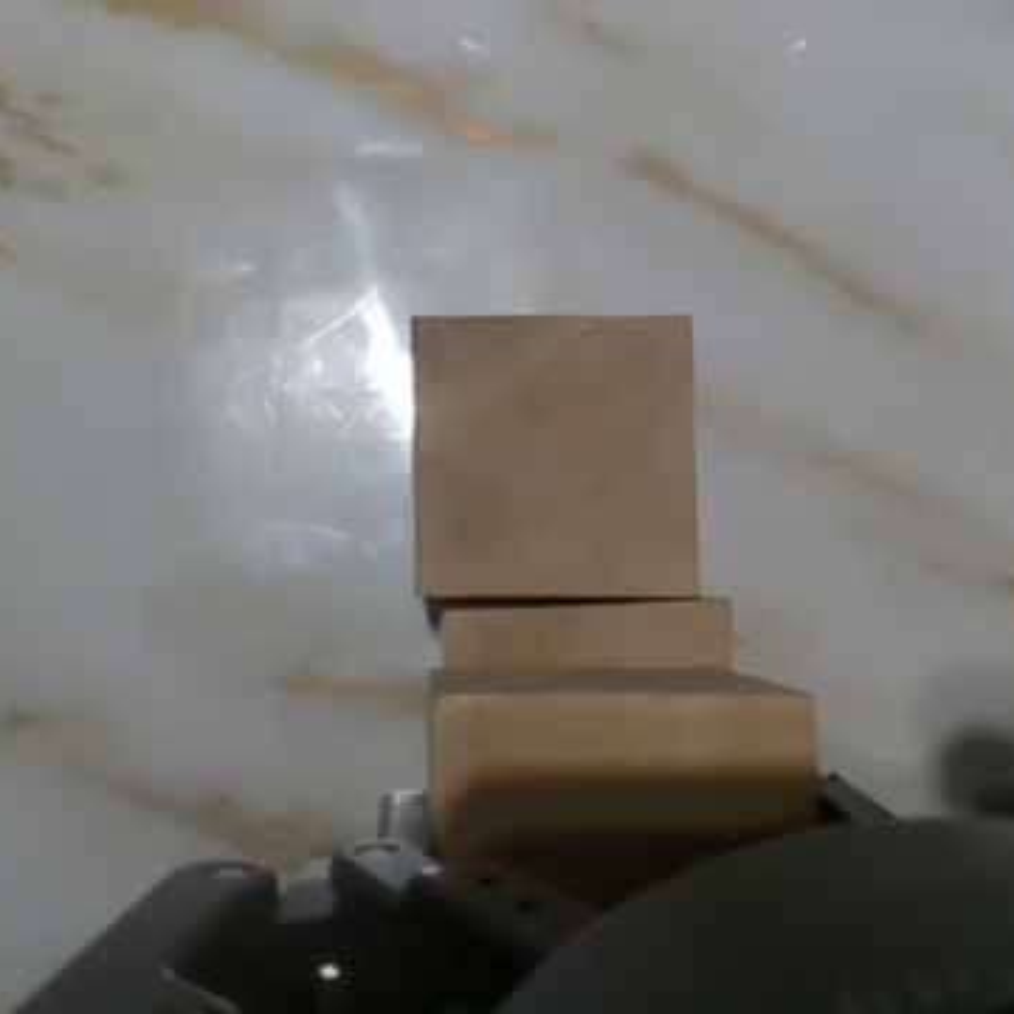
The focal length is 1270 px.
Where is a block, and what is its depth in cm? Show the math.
Position in the image: (556, 426)
Opposite edges: (556, 316), (556, 598)
Size in the image = 598 - 316 = 282 px
Actual size: about 5.8 cm
Depth = focal length * actual size / size in the image = 1270 * 5.8 / 282 = 26.1 cm
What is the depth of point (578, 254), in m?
0.321
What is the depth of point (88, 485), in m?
0.321
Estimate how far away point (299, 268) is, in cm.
32.3
